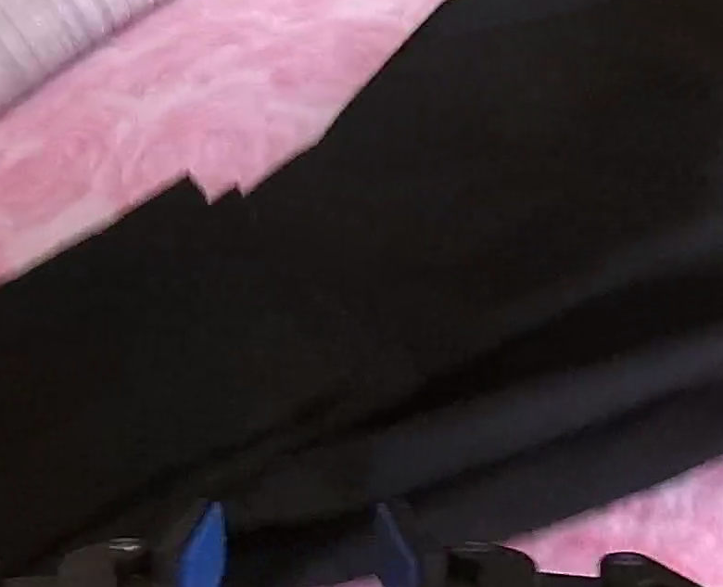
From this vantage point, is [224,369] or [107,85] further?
[107,85]

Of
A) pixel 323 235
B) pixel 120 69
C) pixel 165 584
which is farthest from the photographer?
pixel 120 69

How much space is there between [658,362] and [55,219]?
0.354 meters

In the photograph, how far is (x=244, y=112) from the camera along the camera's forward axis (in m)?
0.411

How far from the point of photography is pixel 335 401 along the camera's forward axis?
20.0 cm

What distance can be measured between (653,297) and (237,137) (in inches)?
10.25

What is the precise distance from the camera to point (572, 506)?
0.172m

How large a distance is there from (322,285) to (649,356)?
0.111m

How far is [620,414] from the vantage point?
18.6cm

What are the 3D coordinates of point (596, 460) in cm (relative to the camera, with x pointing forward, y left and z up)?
(17.9, -6.5, -4.4)

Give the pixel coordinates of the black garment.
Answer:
(480, 250)

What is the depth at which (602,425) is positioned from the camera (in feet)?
0.603

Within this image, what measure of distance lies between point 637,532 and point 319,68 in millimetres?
339

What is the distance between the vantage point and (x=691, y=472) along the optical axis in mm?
171

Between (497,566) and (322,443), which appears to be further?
(322,443)

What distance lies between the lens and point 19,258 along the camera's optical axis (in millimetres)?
383

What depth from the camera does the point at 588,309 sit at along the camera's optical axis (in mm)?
209

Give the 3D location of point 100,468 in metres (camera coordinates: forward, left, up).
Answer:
(0.209, 0.084, -0.056)
